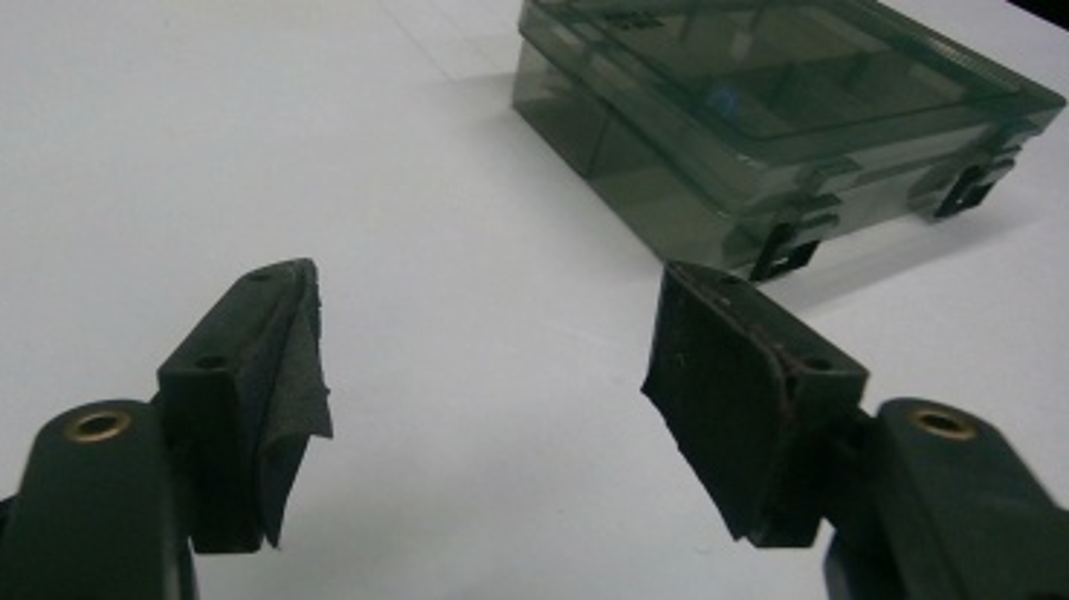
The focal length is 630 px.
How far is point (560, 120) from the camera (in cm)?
25.8
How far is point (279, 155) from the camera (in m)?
0.239
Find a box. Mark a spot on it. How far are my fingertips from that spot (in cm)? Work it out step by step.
Where the fingertips would meet: pixel (483, 321), depth ≈ 10.8 cm
Box: pixel (769, 123), depth ≈ 21.9 cm
Ahead = object depth − fingertip depth = 21.9 − 10.8 = 11.1 cm
Right of the fingertips ≈ 10.5 cm
Down from the fingertips ≈ -7.4 cm
Total distance = √(ahead² + right² + down²) = √(11.1² + 10.5² + (-7.4)²) = 17.0 cm
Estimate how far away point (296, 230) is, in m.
0.213
